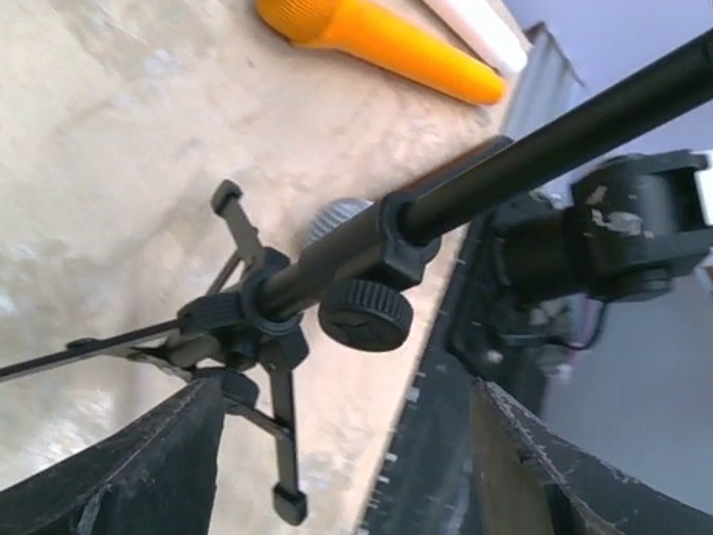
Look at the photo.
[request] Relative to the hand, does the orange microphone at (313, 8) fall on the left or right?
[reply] Left
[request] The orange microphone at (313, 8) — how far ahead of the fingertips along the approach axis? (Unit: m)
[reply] Approx. 0.282 m
